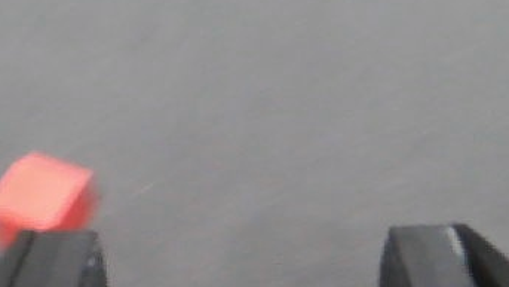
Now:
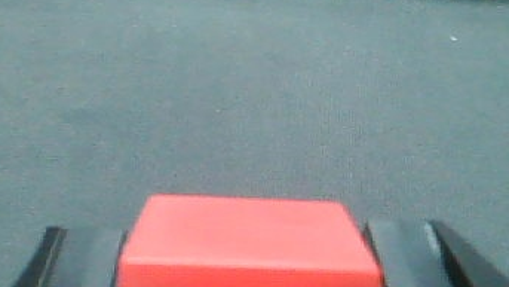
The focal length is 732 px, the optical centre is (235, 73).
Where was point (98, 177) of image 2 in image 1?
[162, 70]
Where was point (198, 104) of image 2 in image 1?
out of view
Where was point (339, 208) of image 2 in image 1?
moved
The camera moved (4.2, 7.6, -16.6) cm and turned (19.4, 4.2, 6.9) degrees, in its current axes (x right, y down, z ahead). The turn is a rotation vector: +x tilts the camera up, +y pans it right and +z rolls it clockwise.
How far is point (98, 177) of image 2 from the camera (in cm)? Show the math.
Same point in image 1: (162, 70)
Lens distortion: small
Without the rotation = (162, 70) rotated by (-19.4, -4.2, -6.9) degrees = (117, 341)
Shift in y = 341 − 177 = 164 px
Pixels from centre = 341 − 73 = 268 px
Depth = (focal length × move down − pixels from centre × move ahead) / shift = (732 × 7.6 − 268 × (-16.6)) / 164 = (5563.2 − (-4448.8)) / 164 = 10012 / 164 = 61.0 cm
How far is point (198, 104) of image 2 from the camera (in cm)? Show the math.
Same point in image 1: out of view, so can't triangulate
Depth by eye ≈ 72.5 cm
